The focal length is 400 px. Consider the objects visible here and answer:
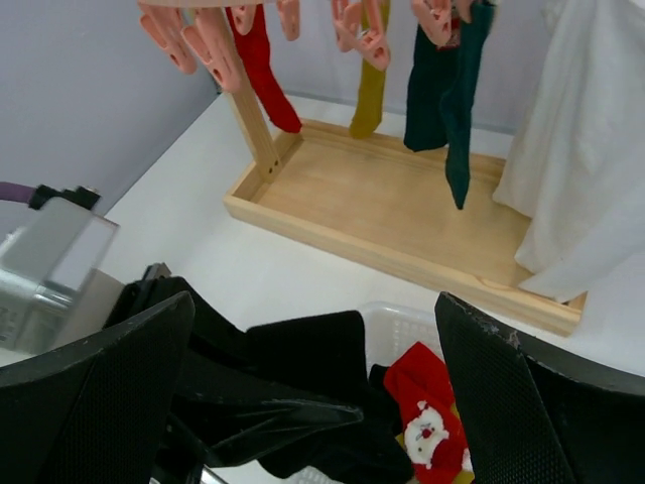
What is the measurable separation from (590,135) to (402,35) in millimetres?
429

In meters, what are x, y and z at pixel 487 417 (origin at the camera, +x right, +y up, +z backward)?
(0.045, -0.047, -0.106)

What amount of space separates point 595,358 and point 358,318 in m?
0.405

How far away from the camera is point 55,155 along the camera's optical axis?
2.542 ft

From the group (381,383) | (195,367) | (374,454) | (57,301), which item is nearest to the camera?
(57,301)

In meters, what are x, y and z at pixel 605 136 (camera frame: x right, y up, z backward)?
(0.266, 0.102, -0.368)

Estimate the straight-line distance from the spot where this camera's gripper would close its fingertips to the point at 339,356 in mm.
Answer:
84

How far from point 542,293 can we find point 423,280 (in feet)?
0.498

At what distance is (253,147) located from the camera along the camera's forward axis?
0.694m

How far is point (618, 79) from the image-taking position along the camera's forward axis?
338 mm

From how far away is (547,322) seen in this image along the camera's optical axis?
492mm

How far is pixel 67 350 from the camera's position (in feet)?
0.297

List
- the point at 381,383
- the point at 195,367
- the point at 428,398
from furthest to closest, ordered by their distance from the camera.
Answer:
the point at 381,383, the point at 428,398, the point at 195,367

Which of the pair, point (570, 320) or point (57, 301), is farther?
point (570, 320)

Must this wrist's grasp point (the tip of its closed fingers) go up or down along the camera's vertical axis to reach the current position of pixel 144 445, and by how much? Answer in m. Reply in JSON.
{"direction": "down", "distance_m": 0.035}

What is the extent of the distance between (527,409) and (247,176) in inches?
26.94

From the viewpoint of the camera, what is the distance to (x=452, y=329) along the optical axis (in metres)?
0.136

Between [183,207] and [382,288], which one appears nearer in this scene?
[382,288]

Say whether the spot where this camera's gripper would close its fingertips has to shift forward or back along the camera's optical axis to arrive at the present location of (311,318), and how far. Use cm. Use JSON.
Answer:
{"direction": "forward", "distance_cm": 8.8}

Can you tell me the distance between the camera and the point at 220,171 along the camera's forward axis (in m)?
0.825

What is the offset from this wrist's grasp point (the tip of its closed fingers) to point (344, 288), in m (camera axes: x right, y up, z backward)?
(0.037, -0.047, -0.458)

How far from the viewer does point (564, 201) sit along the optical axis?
442mm

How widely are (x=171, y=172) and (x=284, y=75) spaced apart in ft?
1.145

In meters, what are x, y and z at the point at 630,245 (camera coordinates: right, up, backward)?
(0.260, 0.000, -0.329)

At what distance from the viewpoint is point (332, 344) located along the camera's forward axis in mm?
225

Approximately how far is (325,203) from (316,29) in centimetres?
36.3

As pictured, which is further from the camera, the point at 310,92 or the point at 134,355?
the point at 310,92
